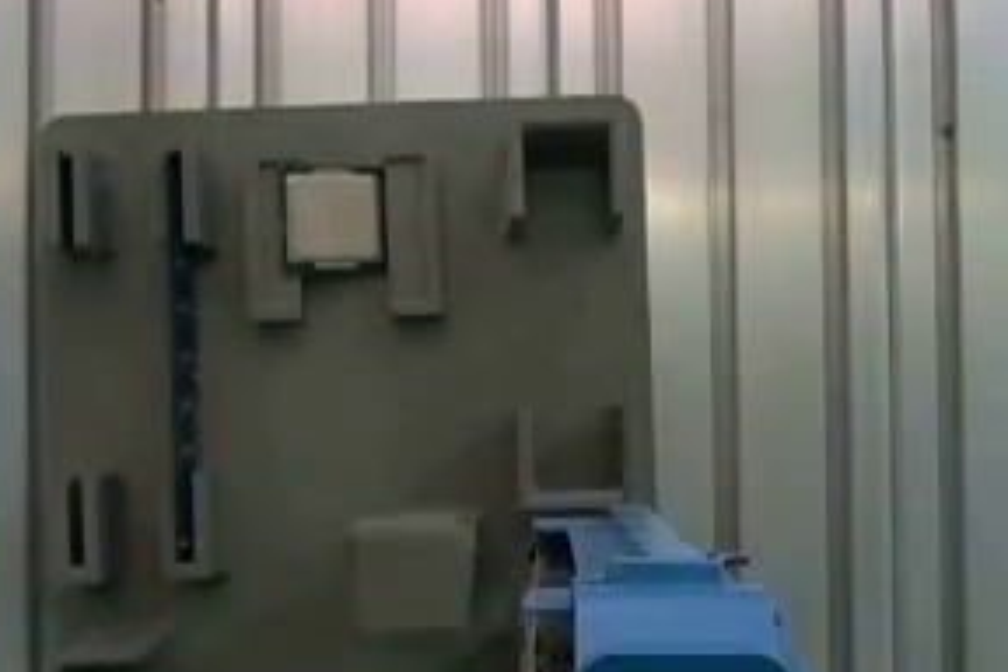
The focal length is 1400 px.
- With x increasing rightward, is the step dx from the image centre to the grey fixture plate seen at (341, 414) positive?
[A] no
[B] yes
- A
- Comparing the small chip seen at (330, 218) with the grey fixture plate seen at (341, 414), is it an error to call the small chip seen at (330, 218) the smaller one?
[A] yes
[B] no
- B
